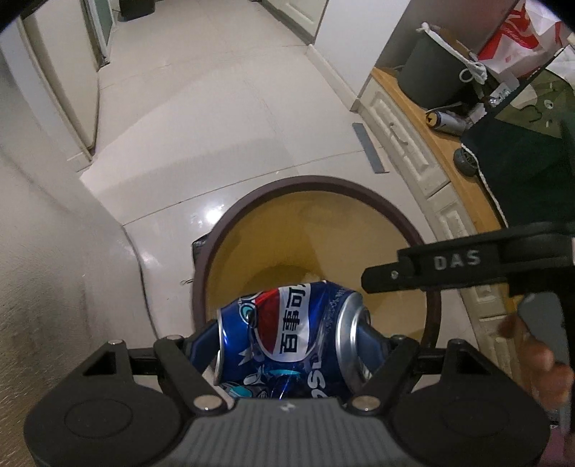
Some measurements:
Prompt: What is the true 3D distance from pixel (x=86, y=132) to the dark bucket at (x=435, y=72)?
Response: 118.0 centimeters

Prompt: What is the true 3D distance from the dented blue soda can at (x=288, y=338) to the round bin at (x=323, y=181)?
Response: 18.7 centimeters

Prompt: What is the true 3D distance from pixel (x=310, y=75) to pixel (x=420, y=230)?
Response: 85.1 centimeters

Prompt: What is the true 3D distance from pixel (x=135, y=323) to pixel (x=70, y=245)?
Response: 26.3 centimeters

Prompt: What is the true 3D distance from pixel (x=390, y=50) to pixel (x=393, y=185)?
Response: 53.0 centimeters

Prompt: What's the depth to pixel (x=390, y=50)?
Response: 68.4 centimeters

